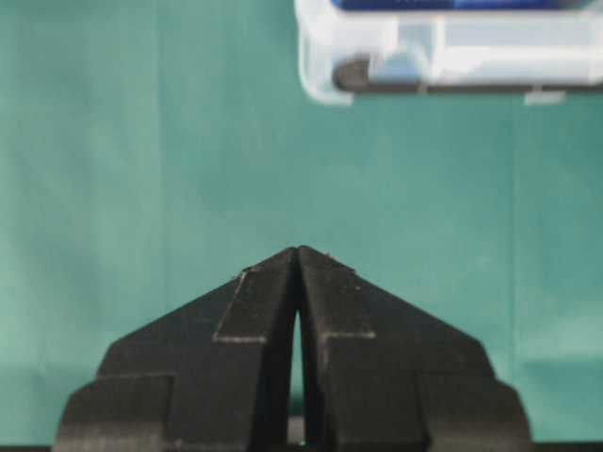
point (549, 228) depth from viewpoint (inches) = 14.8
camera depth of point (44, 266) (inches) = 15.0
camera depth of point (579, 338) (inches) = 15.0
